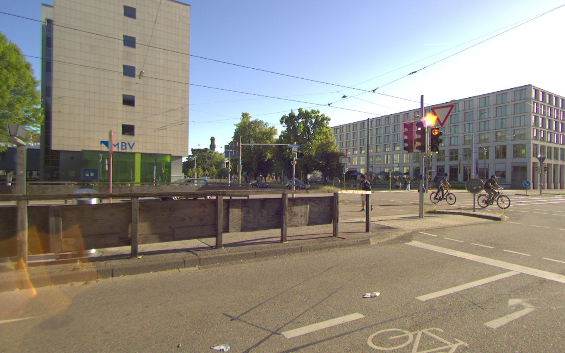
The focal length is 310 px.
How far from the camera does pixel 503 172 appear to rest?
73725 millimetres

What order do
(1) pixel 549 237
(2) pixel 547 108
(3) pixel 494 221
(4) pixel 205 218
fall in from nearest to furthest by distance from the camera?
(4) pixel 205 218 → (1) pixel 549 237 → (3) pixel 494 221 → (2) pixel 547 108

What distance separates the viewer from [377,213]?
12.4 meters

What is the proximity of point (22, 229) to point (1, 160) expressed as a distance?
68.9 m

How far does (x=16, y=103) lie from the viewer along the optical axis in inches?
1003

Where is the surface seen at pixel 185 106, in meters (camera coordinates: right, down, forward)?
(-12.37, -8.57, 39.04)

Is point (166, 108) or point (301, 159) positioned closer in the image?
point (166, 108)

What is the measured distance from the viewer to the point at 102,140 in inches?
1217

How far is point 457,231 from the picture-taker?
867 cm

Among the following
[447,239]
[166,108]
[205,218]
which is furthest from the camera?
[166,108]

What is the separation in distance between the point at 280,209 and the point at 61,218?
3.75 m

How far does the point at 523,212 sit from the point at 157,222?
14.9 meters

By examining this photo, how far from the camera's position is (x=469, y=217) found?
11.2 m

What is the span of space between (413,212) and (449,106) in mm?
4315

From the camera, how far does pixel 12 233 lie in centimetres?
424

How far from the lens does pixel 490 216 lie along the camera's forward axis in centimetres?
1164

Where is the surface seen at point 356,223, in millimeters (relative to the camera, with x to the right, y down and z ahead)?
(2227, 1374, 9309)

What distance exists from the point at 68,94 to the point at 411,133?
117 feet

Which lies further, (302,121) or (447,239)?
(302,121)

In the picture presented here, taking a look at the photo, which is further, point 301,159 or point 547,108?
point 547,108

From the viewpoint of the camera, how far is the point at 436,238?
24.6 ft

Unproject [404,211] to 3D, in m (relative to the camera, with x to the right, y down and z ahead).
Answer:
(5.18, 1.44, 13.09)

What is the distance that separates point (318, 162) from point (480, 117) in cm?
4809
